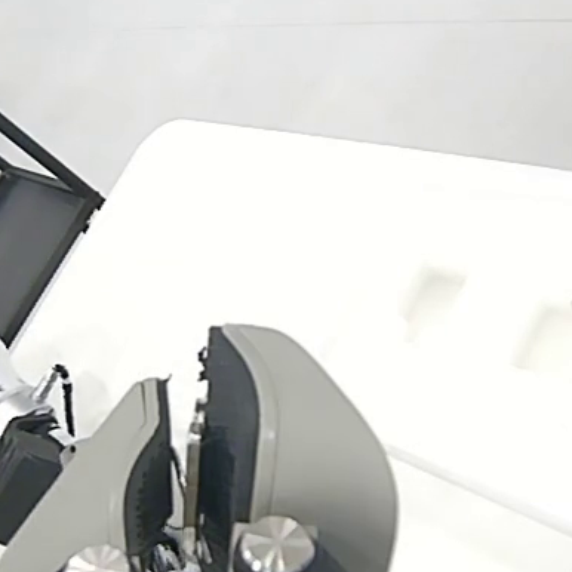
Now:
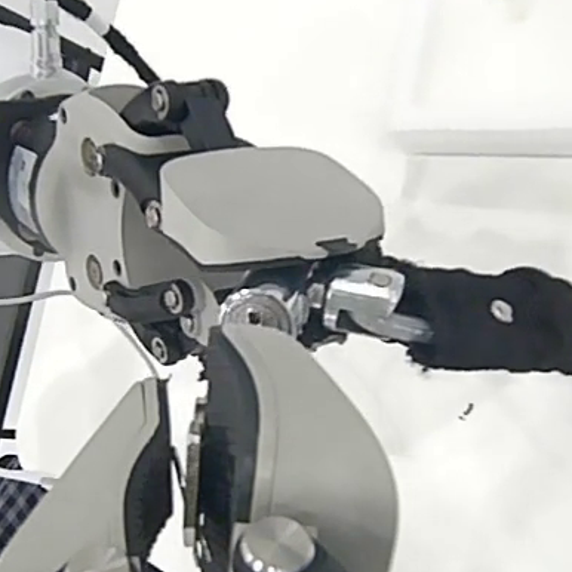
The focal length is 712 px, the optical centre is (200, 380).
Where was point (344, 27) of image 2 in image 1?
[284, 282]
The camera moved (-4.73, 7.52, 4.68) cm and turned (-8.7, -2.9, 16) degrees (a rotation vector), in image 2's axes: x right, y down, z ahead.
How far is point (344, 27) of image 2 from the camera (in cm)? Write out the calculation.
Match in image 1: (284, 282)
Lens distortion: too large to triangulate
Estimated depth ≈ 52.5 cm
